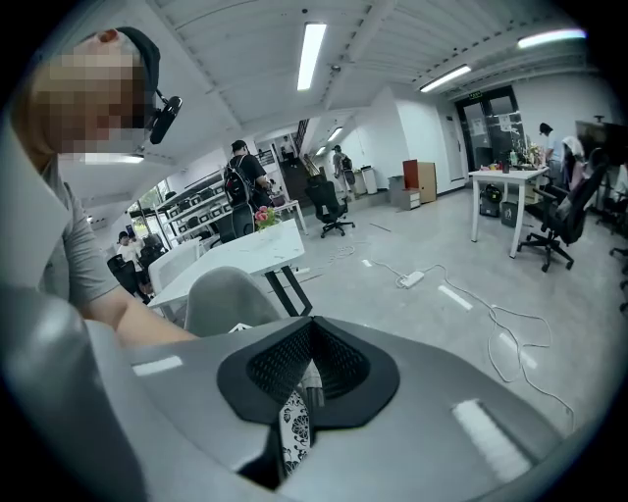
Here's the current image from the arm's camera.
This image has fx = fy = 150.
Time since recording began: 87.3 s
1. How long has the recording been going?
87.3 seconds
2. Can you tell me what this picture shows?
It is a fisheye view from a gripper in a bright office-like workspace with white tables, rolling chairs, cables on the floor and several people around.
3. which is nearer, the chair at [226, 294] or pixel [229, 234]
The chair at [226, 294].
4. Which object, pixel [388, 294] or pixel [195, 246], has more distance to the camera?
Pixel [388, 294].
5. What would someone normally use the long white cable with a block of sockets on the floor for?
It is used to bring mains power to devices that are away from a wall outlet.
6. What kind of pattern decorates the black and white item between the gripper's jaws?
Floral
